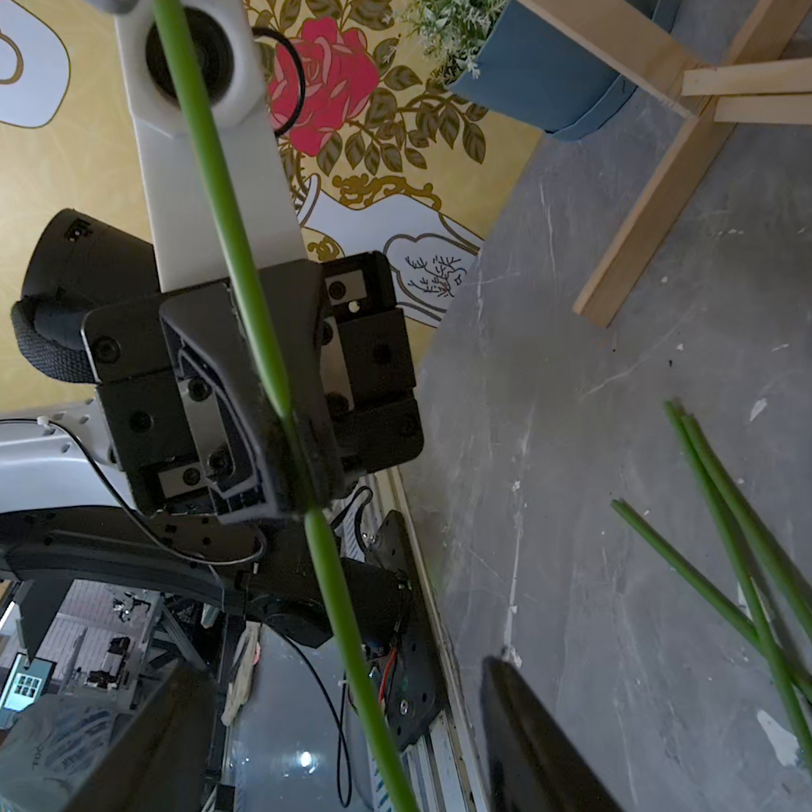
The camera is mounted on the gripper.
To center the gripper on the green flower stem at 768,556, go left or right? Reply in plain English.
The side of the gripper that the green flower stem at 768,556 is on is the right.
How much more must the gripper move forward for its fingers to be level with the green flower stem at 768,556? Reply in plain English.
Looking down the gripper's axis, the fingertips are behind the green flower stem at 768,556 by 0.11 meters.
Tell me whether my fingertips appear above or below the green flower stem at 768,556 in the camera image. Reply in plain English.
The fingertips appear below the green flower stem at 768,556 in the camera image.
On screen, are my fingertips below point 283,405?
Yes.
